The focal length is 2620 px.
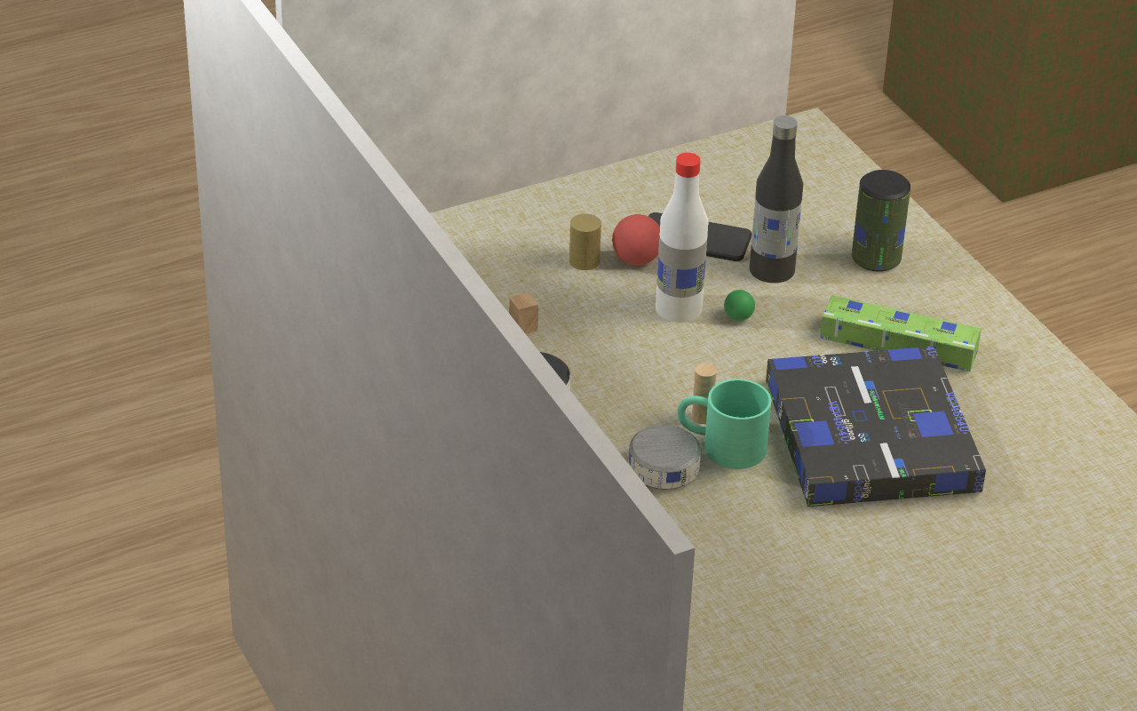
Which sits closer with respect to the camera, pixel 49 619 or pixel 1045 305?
pixel 49 619

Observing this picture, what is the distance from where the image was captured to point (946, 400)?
3.18m

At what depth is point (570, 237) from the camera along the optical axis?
134.19 inches

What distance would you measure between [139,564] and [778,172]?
1230 mm

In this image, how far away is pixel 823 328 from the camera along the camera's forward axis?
10.868 feet

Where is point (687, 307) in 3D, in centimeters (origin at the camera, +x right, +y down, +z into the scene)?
(15.1, -6.0, 333.0)

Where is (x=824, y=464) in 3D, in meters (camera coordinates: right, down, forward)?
(0.301, 0.128, 3.079)

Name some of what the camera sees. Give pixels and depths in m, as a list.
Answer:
- box [873,427]: 3.134 m
- bottle [682,246]: 3.268 m

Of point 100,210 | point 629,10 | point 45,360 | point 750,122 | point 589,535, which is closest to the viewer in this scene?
point 589,535

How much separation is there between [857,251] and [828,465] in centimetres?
44.9

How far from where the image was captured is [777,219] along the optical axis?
3349 mm

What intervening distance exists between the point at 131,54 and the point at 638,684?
292.3cm

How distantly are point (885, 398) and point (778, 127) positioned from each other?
37.4 centimetres

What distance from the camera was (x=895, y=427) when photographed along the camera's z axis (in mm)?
3134

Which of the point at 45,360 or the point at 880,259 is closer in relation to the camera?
the point at 880,259

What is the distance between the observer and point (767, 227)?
3361mm

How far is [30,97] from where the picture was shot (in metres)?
4.92

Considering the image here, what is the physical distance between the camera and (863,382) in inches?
125.98
